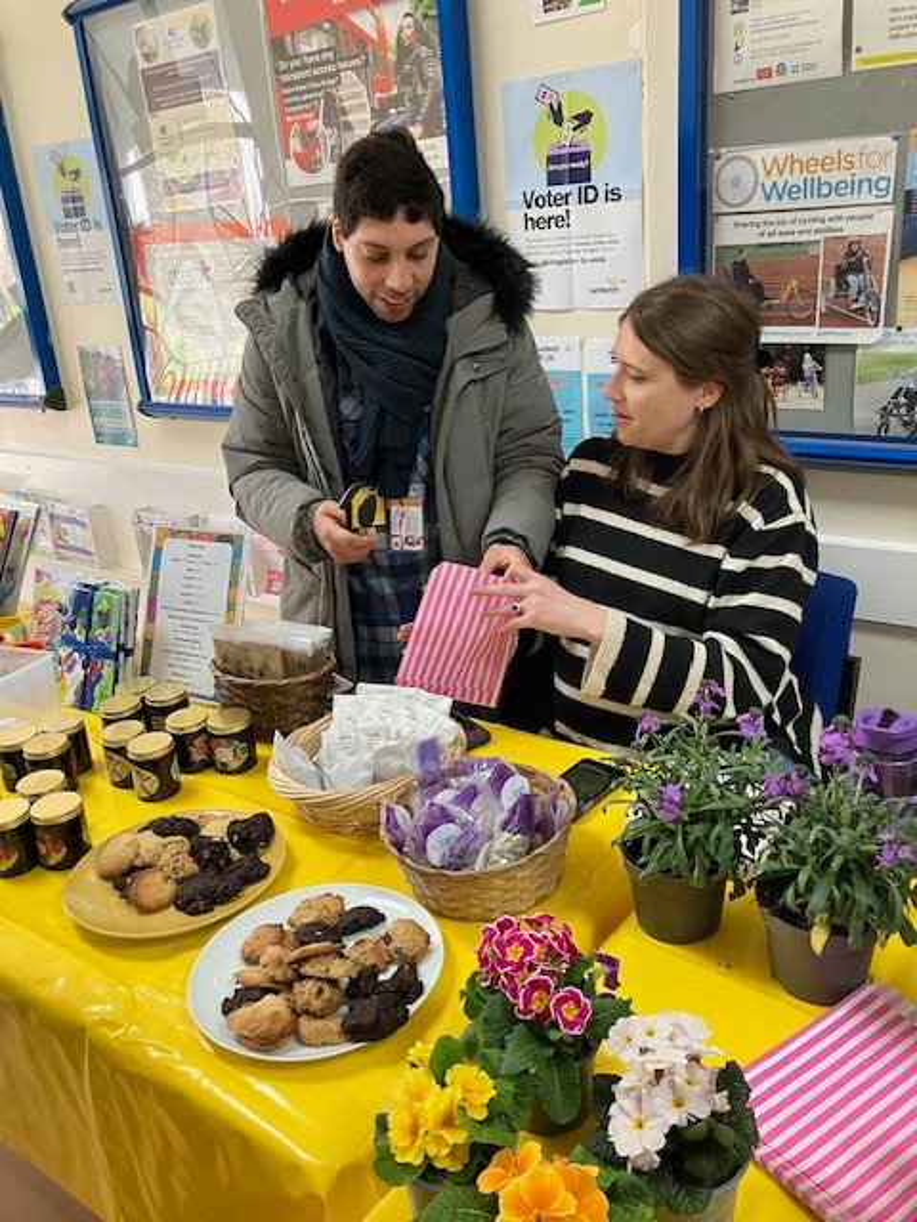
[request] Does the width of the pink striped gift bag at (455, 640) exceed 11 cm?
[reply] yes
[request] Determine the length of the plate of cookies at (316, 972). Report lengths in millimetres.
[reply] Roughly 274 mm.
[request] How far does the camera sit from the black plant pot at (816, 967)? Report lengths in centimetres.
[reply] It's roughly 142.8 cm from the lens.
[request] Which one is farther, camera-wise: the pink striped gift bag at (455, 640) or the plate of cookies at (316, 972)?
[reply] I'd go with the pink striped gift bag.
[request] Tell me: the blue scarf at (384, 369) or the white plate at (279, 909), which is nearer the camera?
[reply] It looks like the white plate is nearer.
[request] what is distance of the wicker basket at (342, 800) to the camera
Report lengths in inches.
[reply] Close to 66.8 in.
